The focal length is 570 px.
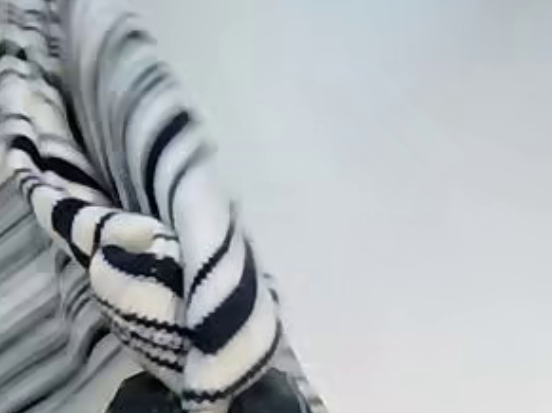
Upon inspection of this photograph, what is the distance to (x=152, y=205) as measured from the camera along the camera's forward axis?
3.66 inches

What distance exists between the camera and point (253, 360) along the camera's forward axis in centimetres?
7.3

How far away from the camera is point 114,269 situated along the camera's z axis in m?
0.080

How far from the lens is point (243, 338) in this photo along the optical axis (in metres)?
0.075

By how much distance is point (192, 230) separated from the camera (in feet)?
0.274

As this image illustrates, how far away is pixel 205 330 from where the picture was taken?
7.3 centimetres

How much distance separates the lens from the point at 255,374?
7.2cm

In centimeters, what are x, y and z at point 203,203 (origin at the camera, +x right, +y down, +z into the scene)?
(-1.1, 0.0, 8.9)

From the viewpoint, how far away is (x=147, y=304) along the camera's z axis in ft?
0.247

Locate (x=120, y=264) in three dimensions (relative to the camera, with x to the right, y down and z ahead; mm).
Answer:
(-22, 8, 80)

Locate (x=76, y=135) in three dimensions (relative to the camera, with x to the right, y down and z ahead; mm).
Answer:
(-40, -14, 119)

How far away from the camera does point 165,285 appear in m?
0.076
